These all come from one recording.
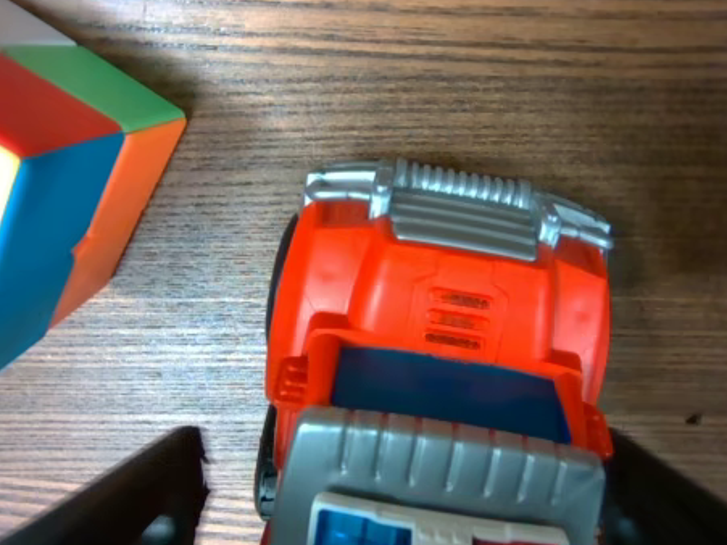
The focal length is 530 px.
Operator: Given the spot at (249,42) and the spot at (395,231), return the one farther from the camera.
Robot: The spot at (249,42) is deeper.
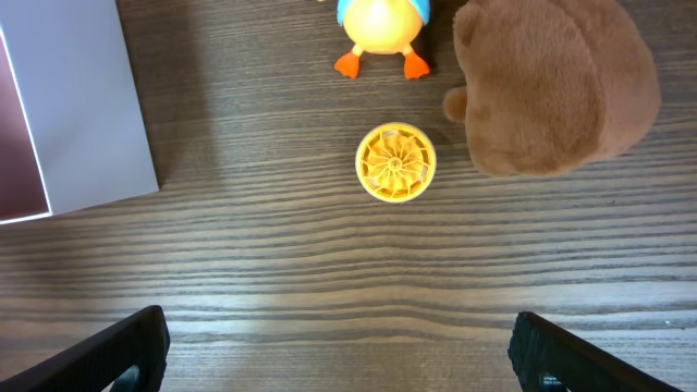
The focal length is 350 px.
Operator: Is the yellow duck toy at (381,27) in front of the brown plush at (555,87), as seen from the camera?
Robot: no
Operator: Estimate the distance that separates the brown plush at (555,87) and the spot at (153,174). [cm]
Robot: 27.4 centimetres
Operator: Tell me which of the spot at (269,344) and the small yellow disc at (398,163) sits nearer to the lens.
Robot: The small yellow disc at (398,163) is nearer.
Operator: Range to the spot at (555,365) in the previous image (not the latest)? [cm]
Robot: Roughly 7.7 centimetres.
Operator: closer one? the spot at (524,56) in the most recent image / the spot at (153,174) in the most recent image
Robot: That's the spot at (524,56) in the most recent image.
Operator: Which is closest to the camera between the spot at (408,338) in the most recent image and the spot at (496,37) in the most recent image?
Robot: I'd say the spot at (496,37) in the most recent image.
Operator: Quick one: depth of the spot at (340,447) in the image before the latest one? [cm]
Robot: Close to 6.1 centimetres.
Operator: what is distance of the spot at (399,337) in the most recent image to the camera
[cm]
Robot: Looks like 27.1 centimetres.
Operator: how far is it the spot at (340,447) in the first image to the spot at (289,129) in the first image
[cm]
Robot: Around 7.3 centimetres, point to point.
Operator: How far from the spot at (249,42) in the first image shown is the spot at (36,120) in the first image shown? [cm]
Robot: Around 4.5 centimetres.
